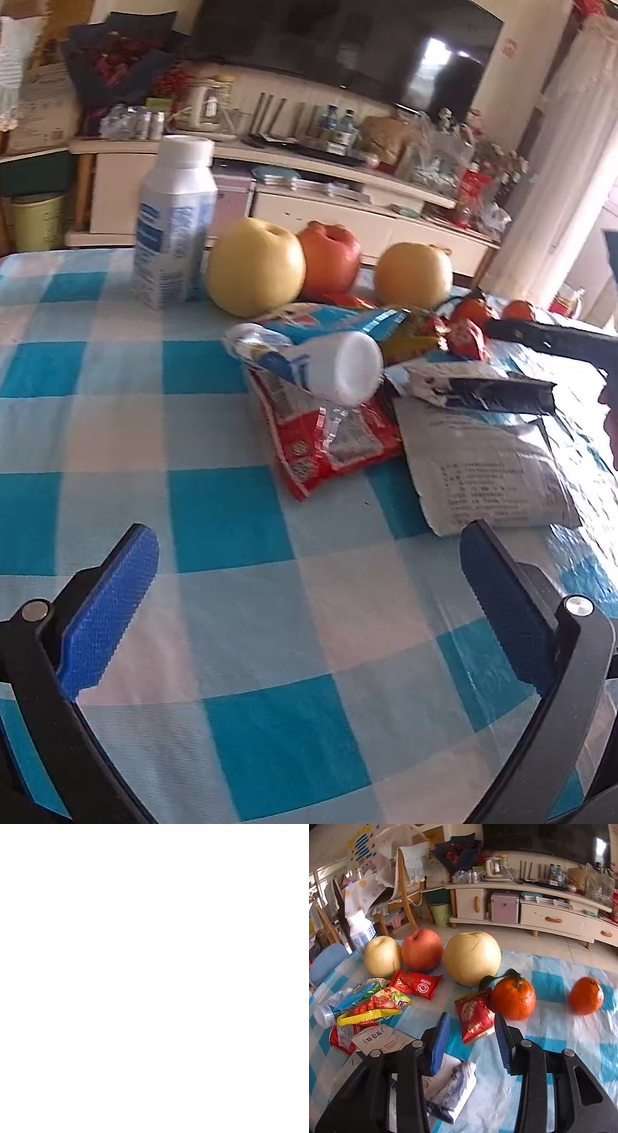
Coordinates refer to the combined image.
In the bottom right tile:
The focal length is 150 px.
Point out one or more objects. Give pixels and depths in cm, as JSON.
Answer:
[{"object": "apple", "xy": [422, 949], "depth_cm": 22.1}, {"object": "leafed mandarin", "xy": [513, 999], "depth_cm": 14.8}]

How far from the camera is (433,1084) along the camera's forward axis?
93mm

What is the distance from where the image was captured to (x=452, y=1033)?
0.169 metres

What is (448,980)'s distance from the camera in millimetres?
234

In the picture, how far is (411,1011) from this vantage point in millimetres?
200

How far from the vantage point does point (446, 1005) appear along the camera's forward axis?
7.84 inches

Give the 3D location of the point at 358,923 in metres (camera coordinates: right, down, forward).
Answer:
(-0.212, -0.110, 0.221)

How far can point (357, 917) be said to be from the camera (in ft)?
0.702

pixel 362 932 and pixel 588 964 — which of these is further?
pixel 588 964

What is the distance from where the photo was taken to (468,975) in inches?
7.42

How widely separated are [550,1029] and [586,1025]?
0.190 ft

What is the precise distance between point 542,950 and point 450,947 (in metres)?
1.025

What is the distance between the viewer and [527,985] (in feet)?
0.503

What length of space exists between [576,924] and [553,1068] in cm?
125.9

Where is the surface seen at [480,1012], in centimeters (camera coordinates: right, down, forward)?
(1.8, 3.6, 15.2)

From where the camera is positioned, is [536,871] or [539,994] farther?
[536,871]

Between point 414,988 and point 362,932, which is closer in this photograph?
point 414,988

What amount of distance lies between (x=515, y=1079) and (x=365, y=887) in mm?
1523
